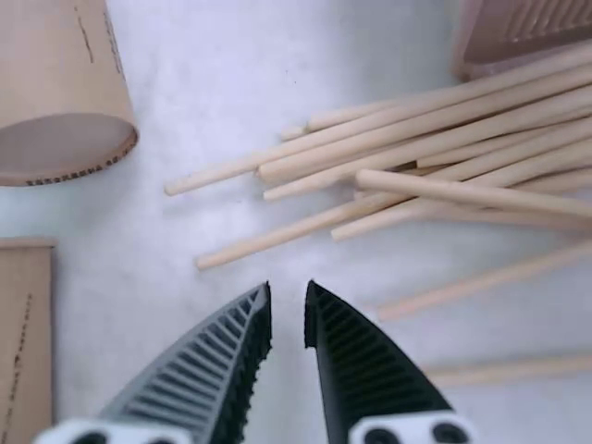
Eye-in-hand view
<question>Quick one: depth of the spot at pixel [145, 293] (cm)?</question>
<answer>About 17.1 cm.</answer>
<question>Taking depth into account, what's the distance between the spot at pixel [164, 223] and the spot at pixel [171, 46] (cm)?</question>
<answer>About 8.1 cm.</answer>
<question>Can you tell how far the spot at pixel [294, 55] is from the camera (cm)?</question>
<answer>About 17.6 cm.</answer>
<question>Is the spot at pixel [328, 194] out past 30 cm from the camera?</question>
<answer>No.</answer>
